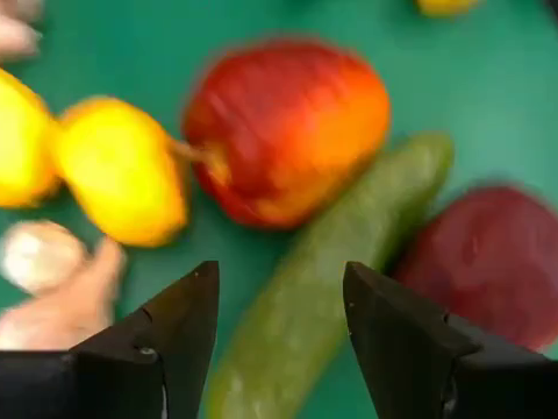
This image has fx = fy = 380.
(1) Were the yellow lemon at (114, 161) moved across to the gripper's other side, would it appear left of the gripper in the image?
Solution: No.
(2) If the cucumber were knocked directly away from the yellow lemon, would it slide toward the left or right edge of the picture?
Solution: Right.
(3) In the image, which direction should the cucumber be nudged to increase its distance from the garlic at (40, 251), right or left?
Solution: Right.
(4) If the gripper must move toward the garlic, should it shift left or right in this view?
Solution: Left.
